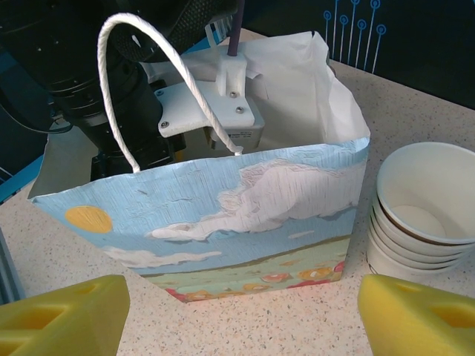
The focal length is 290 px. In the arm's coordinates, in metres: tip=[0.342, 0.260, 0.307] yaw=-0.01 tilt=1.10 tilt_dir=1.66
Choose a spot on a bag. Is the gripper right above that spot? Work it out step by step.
Bag: pixel (217, 224)
Where the gripper would land: below the image
Offset right in the image ≈ -0.036 m
Offset up in the image ≈ 0.072 m
Image right, in the arm's axes = (cos(yaw), sin(yaw)) = (cos(-0.01), sin(-0.01)) = (1.000, -0.010)
Image up, in the arm's axes = (-sin(yaw), cos(yaw)) = (0.010, 1.000)
Move = offset right × image right + offset up × image up = -0.036 × (1.000, -0.010) + 0.072 × (0.010, 1.000) = (-0.035, 0.072) m
New position = tip + move = (0.342, 0.260) + (-0.035, 0.072) = (0.307, 0.332) m
Length of the move = √((-0.035)² + 0.072²) = 0.080 m
Lined up (within 0.02 m)? 0.080 ≥ 0.02, so no
